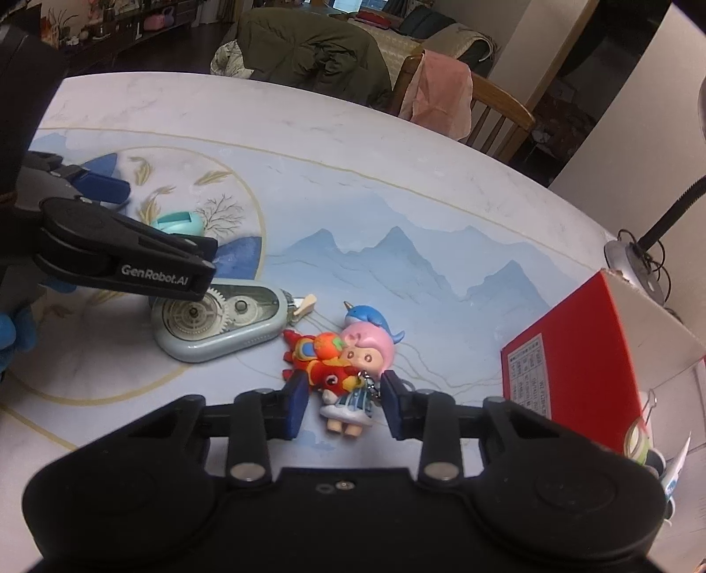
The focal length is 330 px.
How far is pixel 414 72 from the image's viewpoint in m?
0.749

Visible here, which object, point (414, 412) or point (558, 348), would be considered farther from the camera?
point (558, 348)

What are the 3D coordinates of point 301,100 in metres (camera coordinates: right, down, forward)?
(-0.060, -0.265, 0.373)

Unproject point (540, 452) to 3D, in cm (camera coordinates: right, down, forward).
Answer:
(4.1, 3.3, 5.6)

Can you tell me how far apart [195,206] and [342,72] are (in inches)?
34.63

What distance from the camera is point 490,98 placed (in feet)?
2.601

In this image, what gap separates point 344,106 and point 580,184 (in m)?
0.838

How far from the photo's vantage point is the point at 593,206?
0.733 metres

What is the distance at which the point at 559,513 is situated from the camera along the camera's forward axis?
39mm

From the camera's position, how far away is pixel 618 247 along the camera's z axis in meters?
0.406

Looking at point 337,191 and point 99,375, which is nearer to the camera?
point 99,375

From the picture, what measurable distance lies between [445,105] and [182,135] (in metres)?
0.823

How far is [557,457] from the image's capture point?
53 millimetres

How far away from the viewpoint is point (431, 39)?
168.1cm

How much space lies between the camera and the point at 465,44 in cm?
130.0

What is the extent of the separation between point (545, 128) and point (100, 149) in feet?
11.350

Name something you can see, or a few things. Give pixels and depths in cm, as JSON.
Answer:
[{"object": "red cardboard box", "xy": [569, 353], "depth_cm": 16.3}, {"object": "pink-haired doll keychain", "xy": [373, 339], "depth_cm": 17.5}]

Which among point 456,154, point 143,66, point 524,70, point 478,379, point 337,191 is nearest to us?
point 478,379
